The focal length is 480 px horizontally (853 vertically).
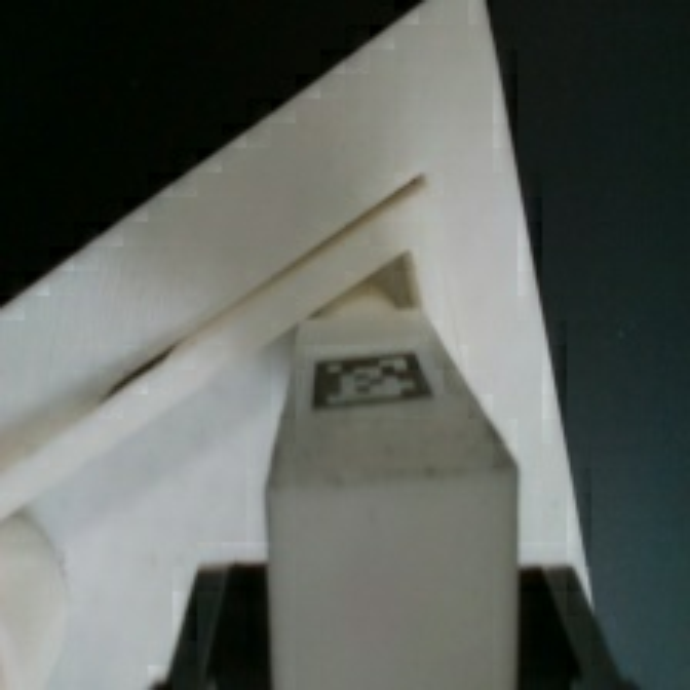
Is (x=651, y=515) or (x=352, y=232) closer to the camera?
(x=352, y=232)

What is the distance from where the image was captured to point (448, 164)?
0.11 meters

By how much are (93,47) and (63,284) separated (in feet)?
0.14

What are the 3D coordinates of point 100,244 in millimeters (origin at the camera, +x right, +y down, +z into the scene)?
(-58, -12, 114)

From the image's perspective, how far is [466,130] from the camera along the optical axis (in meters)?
0.11

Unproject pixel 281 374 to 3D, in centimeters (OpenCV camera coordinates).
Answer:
(-2.0, 0.6, 14.5)

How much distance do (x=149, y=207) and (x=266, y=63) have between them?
0.04m

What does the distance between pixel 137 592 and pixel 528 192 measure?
0.14 metres

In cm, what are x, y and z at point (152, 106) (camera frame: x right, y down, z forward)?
(-5.6, -3.7, 13.7)

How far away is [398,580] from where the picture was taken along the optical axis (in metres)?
0.06

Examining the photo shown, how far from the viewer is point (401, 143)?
0.366ft

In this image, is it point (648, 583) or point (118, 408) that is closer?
point (118, 408)

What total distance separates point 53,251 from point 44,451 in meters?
0.04

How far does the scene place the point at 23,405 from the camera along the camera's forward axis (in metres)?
0.12

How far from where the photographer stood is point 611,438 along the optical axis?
0.15 m

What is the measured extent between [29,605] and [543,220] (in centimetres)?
16.4

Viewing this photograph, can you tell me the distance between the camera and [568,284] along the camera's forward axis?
0.14 m

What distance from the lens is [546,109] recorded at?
0.453 ft

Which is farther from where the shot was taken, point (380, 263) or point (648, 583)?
point (648, 583)

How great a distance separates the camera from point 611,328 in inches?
5.73
